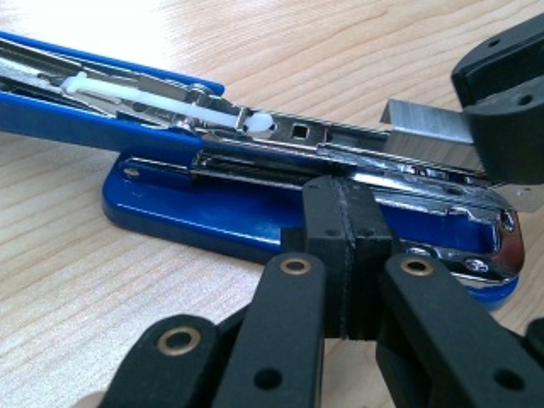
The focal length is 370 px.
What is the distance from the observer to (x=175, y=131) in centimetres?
10.1

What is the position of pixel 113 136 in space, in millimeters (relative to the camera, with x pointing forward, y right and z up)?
(103, -43, 18)

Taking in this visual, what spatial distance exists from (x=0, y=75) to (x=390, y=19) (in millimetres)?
188

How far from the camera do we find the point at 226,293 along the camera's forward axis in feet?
0.362

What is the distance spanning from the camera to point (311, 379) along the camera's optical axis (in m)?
0.041

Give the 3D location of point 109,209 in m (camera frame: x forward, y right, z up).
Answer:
(0.114, -0.048, -0.002)

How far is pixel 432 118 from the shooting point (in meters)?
0.092

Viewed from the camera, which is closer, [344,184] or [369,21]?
[344,184]

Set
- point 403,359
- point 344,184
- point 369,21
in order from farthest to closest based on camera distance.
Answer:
point 369,21 > point 344,184 > point 403,359

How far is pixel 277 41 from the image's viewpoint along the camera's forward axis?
0.183 m

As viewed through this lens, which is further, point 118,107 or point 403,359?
point 118,107

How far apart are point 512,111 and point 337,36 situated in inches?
5.58

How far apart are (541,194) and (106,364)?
126 mm

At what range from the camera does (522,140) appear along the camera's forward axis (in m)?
0.071

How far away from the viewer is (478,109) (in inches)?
2.96

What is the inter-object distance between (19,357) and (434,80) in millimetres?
194

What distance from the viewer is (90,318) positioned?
0.338 feet

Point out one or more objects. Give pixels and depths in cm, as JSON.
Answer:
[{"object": "stapler", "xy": [165, 199], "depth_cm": 11.4}]
